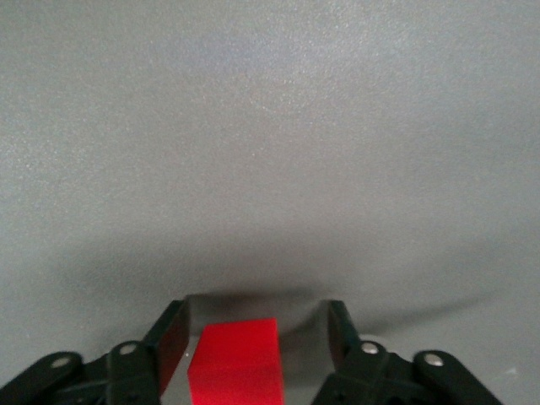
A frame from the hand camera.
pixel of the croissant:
Not in the image.
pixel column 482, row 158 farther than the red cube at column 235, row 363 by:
0.029 m.
